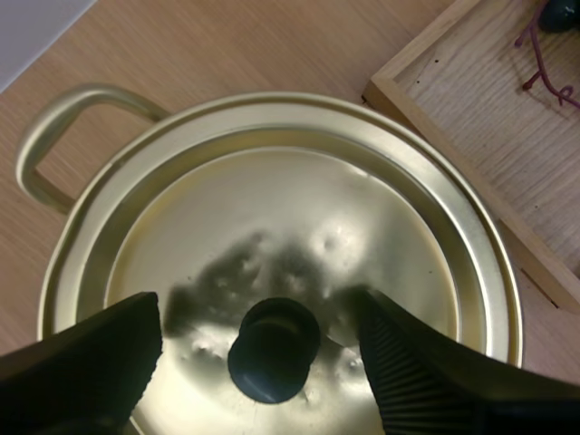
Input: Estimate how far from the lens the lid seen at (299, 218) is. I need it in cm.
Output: 13 centimetres
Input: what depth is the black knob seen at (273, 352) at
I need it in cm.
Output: 10 centimetres
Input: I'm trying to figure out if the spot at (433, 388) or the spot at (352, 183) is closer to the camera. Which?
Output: the spot at (433, 388)
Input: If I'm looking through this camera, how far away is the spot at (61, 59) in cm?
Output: 21 centimetres
